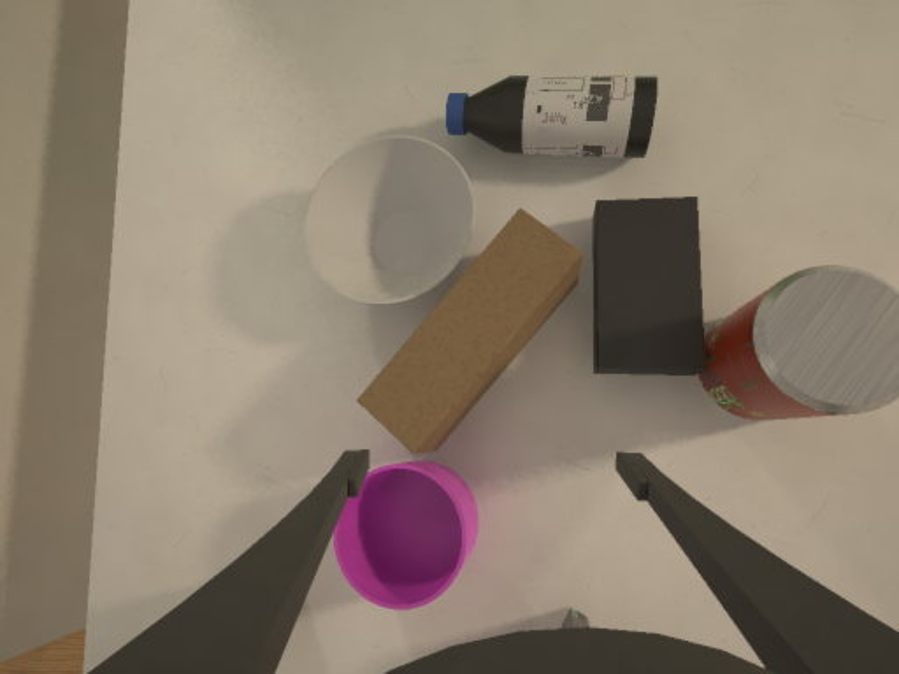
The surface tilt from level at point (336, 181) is 61 degrees.
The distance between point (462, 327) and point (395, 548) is 17.2 centimetres.
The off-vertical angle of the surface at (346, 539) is 1 degree.
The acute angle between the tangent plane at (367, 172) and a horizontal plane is 55 degrees.
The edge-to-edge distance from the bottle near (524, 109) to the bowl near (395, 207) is 3.0 centimetres.
